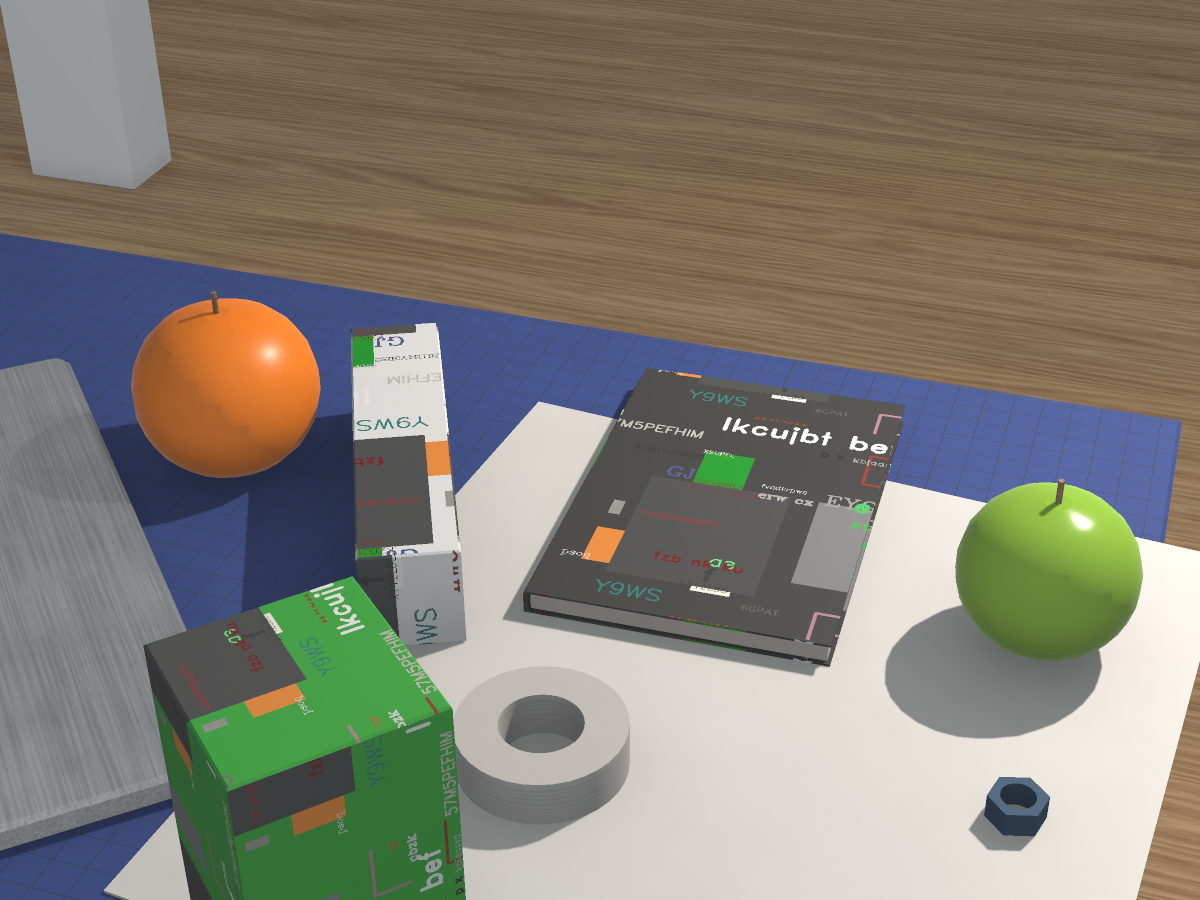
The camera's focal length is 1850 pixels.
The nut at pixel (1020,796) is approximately 0.021 m in width.
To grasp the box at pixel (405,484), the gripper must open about 0.040 m.
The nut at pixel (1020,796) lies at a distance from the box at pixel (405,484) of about 0.273 m.
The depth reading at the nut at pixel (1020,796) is 0.663 m.
